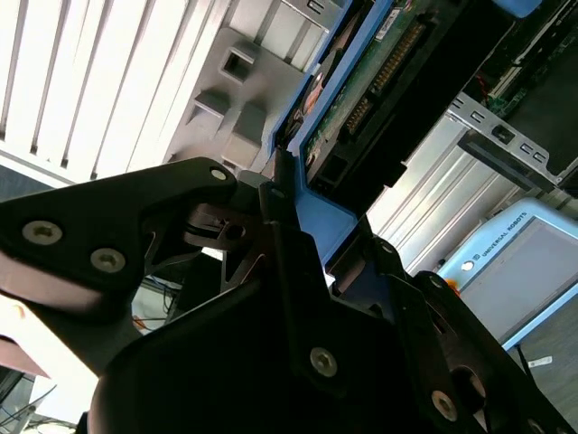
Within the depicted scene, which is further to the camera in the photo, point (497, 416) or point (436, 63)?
point (436, 63)

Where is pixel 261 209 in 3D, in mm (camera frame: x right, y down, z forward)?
(-8, -2, 107)

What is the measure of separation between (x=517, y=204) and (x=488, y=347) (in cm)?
44.2

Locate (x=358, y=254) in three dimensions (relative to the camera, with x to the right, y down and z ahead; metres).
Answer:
(0.026, 0.014, 0.129)

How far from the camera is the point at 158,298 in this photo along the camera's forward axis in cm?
145.7

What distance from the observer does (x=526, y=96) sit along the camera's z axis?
0.415m

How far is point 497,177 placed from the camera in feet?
1.596

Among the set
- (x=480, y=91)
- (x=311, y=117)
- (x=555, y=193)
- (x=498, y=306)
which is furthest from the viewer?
(x=498, y=306)

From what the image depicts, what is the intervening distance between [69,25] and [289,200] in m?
0.424

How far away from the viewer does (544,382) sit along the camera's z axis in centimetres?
198.3

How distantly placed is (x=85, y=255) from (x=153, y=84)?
0.414m

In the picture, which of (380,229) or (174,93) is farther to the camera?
(380,229)

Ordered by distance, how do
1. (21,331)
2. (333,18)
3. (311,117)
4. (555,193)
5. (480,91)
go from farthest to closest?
(555,193)
(480,91)
(333,18)
(311,117)
(21,331)

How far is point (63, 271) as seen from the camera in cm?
6.3

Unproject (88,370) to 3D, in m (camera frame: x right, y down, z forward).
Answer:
(-0.034, 0.027, 0.061)

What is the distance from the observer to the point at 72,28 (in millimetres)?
396

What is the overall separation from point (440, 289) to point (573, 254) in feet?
1.777

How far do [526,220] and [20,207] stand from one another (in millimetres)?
550

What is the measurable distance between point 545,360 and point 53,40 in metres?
2.443

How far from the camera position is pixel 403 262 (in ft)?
1.836

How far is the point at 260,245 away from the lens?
97 mm

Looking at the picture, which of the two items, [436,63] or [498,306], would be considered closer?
[436,63]

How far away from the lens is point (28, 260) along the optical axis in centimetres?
6.2
